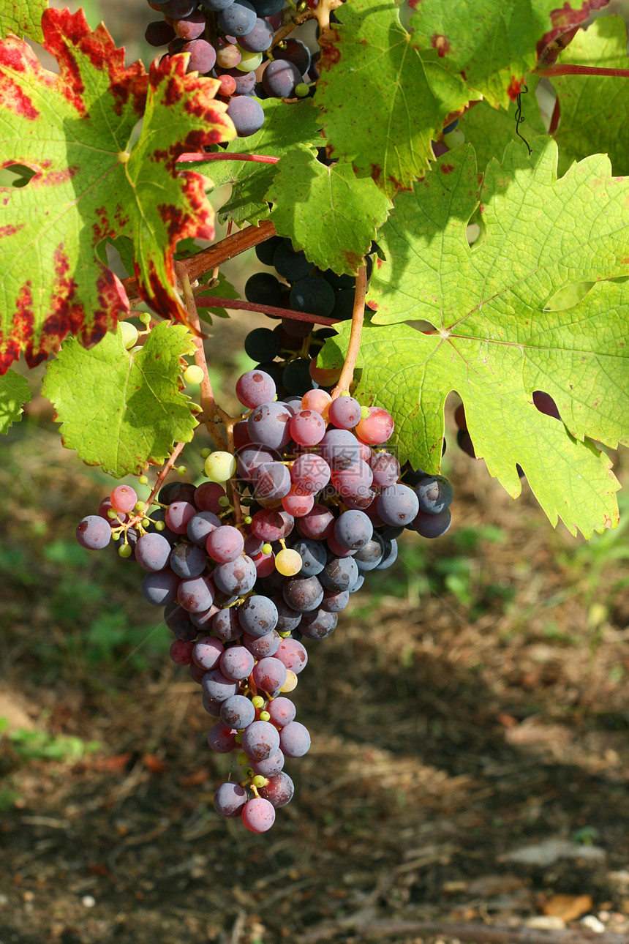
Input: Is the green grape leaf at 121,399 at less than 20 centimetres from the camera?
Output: No.
